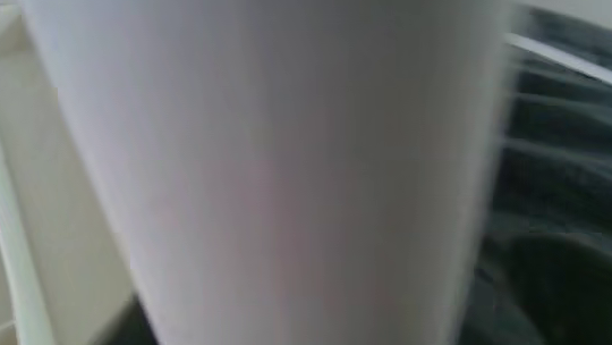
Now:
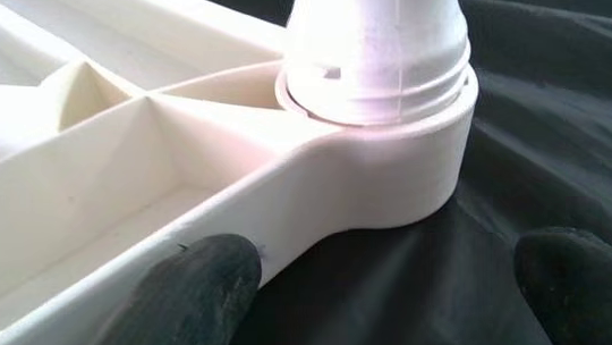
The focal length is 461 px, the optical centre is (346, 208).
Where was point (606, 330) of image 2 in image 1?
on the gripper
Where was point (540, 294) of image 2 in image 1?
on the gripper
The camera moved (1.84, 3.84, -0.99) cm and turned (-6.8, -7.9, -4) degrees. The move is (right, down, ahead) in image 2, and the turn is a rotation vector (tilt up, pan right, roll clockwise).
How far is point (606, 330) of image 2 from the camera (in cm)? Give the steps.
Same point in image 1: it moves with the camera, so can't triangulate
Depth ≈ 7.0 cm
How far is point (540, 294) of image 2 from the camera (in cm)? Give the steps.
Same point in image 1: it moves with the camera, so can't triangulate
Depth ≈ 9.1 cm
